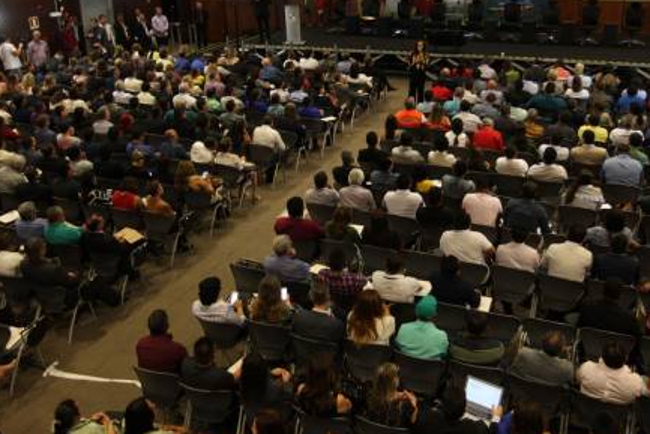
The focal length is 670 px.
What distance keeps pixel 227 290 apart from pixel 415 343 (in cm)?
350

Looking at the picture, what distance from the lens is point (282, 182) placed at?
11.1 metres

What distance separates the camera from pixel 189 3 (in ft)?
77.5

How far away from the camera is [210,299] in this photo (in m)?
5.86

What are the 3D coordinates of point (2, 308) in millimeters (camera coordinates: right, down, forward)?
(-3332, 935, 7130)

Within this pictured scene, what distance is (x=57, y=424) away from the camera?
460 cm

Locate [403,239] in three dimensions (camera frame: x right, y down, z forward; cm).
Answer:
(89, 25, 765)

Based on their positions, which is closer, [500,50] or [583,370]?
[583,370]

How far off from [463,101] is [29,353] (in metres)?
7.33

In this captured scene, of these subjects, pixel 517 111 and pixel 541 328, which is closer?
pixel 541 328

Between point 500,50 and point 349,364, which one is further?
point 500,50

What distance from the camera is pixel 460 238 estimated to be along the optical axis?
6613mm

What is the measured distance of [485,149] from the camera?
9487 mm

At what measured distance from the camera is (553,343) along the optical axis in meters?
4.89

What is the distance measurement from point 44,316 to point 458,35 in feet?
43.8

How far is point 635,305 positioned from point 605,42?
12.4m

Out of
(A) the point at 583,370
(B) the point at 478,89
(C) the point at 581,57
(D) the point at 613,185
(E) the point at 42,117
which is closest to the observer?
(A) the point at 583,370

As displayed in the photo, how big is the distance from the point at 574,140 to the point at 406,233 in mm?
3707

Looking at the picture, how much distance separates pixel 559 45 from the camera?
16.8 meters

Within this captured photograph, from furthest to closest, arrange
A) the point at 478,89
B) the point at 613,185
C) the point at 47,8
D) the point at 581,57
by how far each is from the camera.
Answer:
the point at 47,8 > the point at 581,57 > the point at 478,89 > the point at 613,185

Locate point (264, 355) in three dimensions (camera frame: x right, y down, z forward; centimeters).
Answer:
(-51, 119, 593)

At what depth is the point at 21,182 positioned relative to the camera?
9043 millimetres

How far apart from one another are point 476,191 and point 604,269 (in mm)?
2052
